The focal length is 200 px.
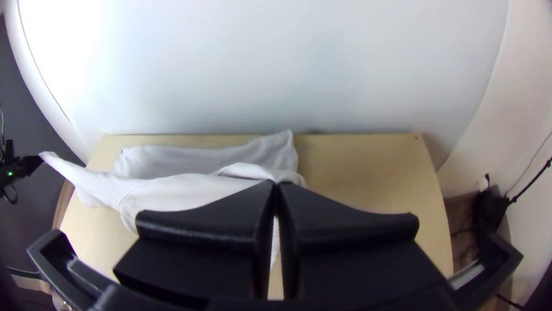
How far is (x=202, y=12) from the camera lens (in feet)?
1.000

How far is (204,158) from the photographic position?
0.504m

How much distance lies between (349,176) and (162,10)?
21.43 inches

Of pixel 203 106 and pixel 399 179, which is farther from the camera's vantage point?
pixel 203 106

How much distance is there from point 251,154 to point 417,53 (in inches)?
18.12

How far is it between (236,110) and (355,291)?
0.519 m

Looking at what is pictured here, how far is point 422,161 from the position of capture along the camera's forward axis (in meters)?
0.396

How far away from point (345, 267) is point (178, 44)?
483 mm

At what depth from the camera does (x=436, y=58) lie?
315mm

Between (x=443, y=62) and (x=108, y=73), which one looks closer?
(x=443, y=62)

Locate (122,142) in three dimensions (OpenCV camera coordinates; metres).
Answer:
(-0.602, -0.030, 0.624)

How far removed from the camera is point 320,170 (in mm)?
439

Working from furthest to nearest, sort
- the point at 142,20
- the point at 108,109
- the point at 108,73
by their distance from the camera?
the point at 108,109 → the point at 108,73 → the point at 142,20

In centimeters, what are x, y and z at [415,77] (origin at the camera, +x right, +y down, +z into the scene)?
(33.5, -17.4, 37.0)

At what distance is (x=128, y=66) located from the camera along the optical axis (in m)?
0.408

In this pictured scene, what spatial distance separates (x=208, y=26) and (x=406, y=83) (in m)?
0.466

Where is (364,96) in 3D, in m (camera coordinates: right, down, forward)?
(0.214, -0.138, 0.436)

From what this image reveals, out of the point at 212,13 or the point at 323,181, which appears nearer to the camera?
the point at 212,13

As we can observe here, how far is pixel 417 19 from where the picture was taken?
25.9cm

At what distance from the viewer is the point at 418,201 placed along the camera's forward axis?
0.344 meters

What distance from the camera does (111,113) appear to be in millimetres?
565

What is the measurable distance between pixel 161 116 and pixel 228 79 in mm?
284

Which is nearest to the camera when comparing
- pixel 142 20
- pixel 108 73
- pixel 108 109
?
pixel 142 20
